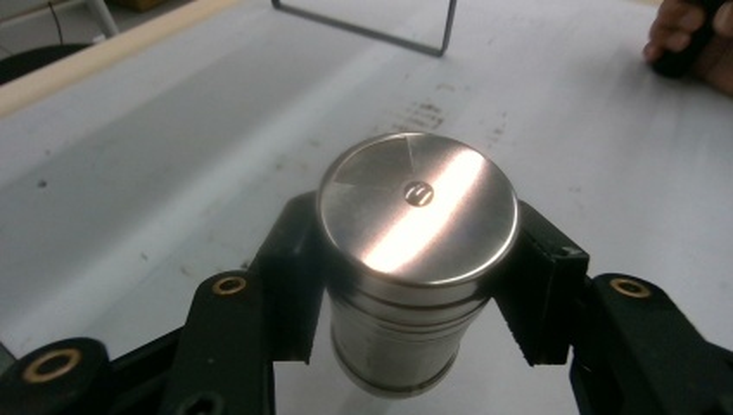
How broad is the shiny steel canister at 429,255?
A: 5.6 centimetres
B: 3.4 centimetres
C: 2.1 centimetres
B
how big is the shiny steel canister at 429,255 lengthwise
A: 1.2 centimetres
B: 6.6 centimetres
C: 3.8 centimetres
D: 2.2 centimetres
B
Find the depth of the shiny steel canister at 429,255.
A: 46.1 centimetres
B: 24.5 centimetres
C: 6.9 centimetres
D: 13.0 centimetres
C
